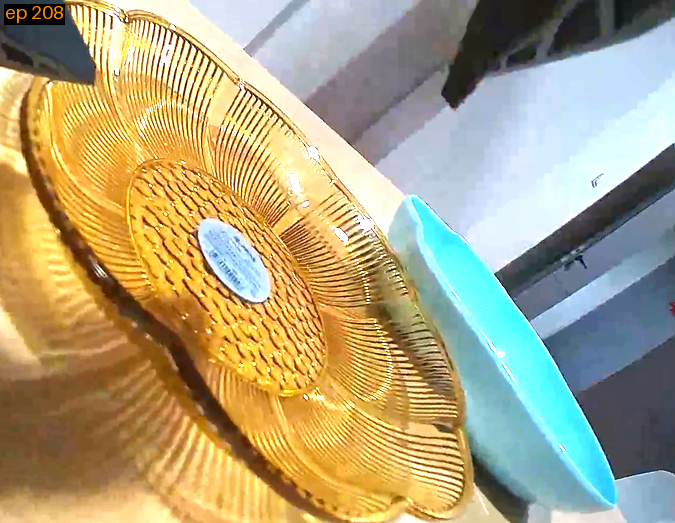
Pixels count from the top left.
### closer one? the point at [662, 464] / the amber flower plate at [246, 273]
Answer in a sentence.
Pretty sure it's the amber flower plate at [246, 273].

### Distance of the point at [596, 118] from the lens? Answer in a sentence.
It's about 8.0 ft away.

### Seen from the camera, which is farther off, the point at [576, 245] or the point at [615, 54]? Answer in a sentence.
It would be the point at [576, 245].

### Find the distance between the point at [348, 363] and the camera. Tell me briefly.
0.8 ft.

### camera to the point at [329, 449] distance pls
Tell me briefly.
0.6 ft.

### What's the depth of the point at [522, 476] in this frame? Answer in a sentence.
It's about 0.9 ft away.

